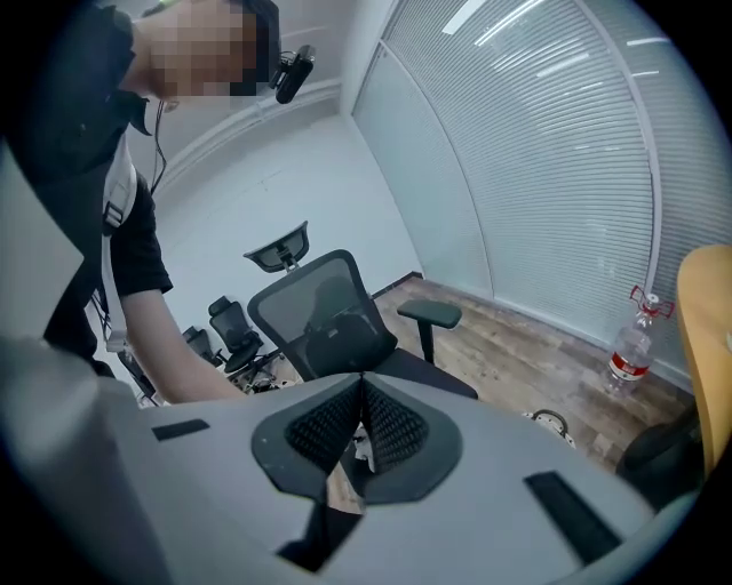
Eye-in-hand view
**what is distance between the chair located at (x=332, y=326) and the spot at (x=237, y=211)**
7.1 feet

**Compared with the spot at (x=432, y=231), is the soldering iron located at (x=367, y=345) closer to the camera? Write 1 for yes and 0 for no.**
soldering iron not visible

